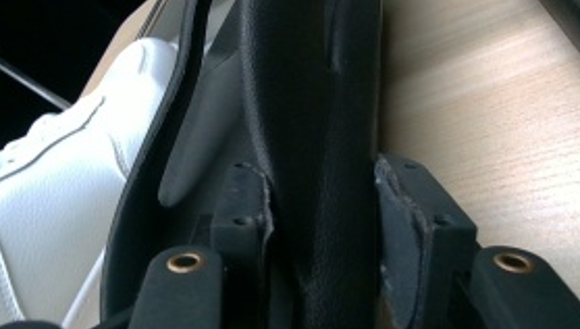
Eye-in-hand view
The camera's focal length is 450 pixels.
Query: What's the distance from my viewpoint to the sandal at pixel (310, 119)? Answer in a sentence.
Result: The distance between the lens and the sandal at pixel (310, 119) is 10 centimetres.
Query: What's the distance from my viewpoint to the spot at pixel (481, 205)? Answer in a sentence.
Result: The distance between the lens and the spot at pixel (481, 205) is 14 centimetres.
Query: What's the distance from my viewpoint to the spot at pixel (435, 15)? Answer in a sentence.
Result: The distance between the lens and the spot at pixel (435, 15) is 20 centimetres.
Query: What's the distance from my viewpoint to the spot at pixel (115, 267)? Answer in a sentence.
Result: The distance between the lens and the spot at pixel (115, 267) is 14 centimetres.
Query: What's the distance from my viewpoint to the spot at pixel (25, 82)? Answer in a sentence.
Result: The distance between the lens and the spot at pixel (25, 82) is 43 centimetres.
